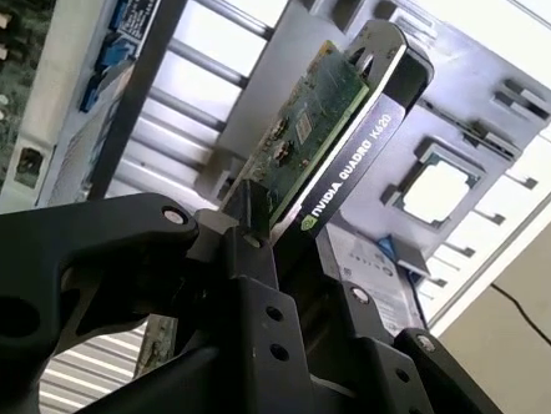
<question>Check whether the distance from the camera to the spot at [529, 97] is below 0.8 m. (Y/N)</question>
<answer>Y</answer>
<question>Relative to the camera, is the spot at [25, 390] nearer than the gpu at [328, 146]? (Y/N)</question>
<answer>Y</answer>
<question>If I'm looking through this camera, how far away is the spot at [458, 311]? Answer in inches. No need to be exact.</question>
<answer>19 in</answer>
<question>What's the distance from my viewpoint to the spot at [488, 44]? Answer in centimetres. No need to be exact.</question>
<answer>37 cm</answer>
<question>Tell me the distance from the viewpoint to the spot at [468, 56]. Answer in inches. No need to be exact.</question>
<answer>14 in</answer>
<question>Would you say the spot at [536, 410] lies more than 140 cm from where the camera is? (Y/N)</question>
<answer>Y</answer>
